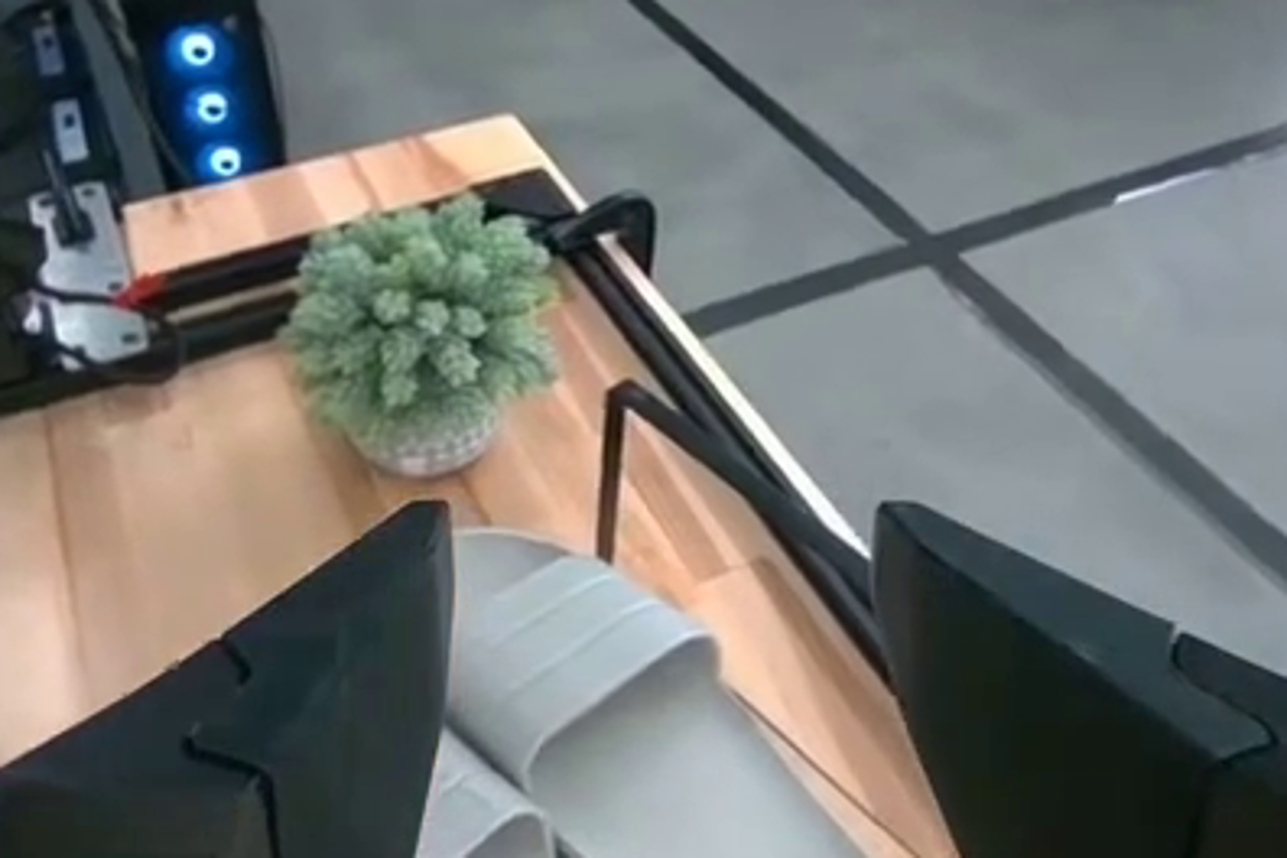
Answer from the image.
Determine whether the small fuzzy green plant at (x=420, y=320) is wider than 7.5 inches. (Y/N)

N

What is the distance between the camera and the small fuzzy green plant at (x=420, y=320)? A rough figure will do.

52 centimeters

